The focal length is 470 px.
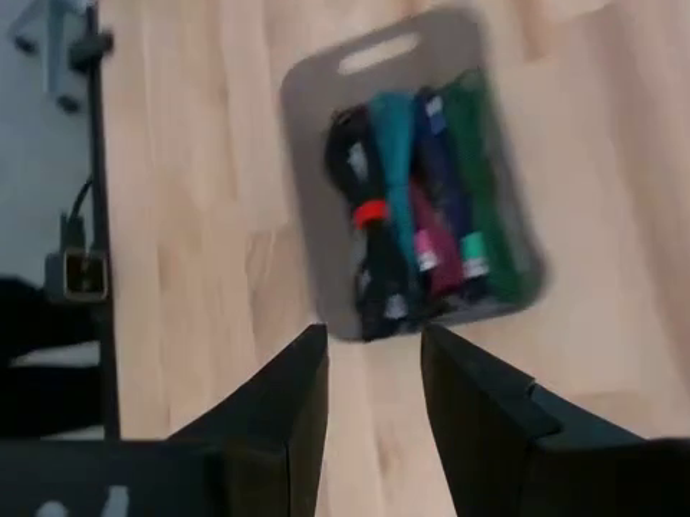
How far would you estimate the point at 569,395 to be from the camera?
318mm

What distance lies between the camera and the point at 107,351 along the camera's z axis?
441 mm

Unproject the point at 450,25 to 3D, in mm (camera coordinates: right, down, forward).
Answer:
(85, -188, 380)

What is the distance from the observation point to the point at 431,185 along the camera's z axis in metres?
0.34

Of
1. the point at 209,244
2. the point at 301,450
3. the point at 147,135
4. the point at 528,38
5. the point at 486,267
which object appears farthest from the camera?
the point at 147,135

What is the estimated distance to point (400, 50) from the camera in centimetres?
39.1

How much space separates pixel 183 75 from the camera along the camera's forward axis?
1.506ft

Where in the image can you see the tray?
[309, 117]

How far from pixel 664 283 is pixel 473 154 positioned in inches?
5.96

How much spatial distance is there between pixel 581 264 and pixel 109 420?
42.3 cm

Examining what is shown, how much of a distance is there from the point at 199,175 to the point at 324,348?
385 mm

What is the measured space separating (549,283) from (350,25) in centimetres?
27.3

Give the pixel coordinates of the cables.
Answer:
(419, 216)

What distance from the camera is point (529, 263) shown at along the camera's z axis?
33.7 cm

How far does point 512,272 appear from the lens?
0.32 metres

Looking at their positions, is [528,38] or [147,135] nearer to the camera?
[528,38]

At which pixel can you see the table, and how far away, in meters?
[197,216], 0.430 meters

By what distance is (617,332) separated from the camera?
0.31 m

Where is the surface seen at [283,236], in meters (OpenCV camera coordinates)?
(-0.052, -0.019, 0.400)

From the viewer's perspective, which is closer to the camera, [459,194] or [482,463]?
[482,463]
